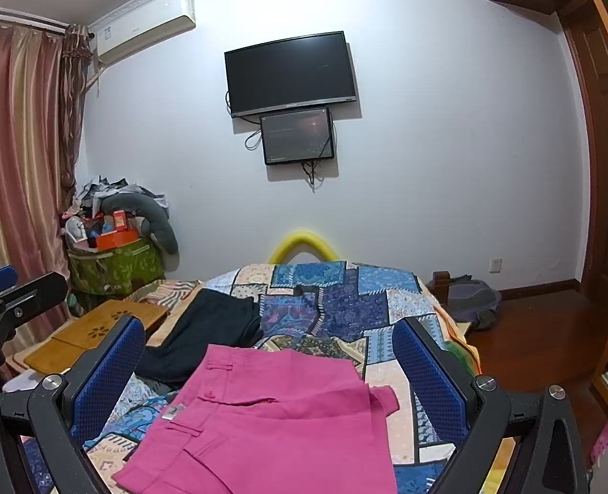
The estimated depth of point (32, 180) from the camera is 1.30 metres.
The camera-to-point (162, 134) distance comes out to 1.73 metres.
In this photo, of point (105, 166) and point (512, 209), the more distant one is point (105, 166).
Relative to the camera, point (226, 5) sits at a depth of 1.43 metres.
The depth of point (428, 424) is 0.35 metres.
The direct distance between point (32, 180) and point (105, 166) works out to 0.64 metres.
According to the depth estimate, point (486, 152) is 1.48 metres from the camera.
